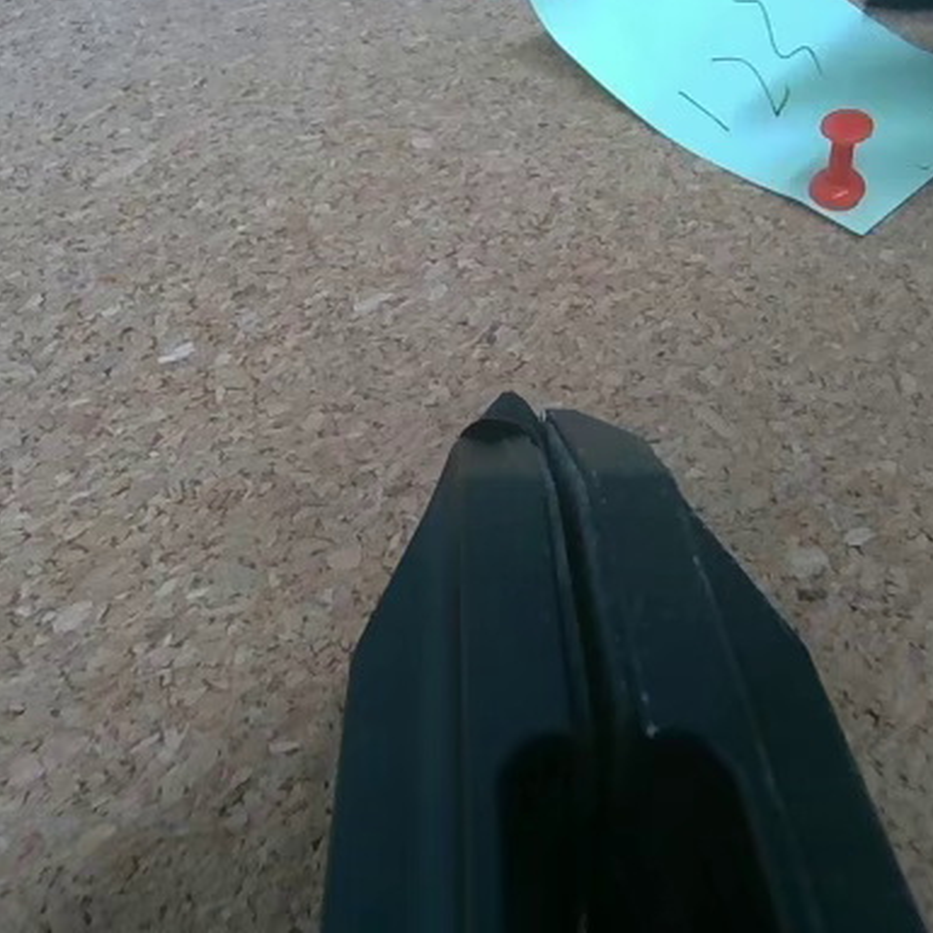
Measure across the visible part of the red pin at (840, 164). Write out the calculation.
True size: about 1.4 cm
Endpoints: (835, 209), (847, 110)
Size in the image = sqrt((847 - 835)^2 + (209 - 110)^2) = 100 px
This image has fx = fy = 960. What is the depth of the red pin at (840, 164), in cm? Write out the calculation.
Depth = focal length * true size / size in the image = 960 * 1.4 / 100 = 13.4 cm
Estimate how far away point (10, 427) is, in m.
0.112
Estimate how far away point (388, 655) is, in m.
0.066
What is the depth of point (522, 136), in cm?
15.0
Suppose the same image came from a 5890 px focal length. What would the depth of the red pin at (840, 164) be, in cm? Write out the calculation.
Depth = focal length * true size / size in the image = 5890 * 1.4 / 100 = 82.5 cm
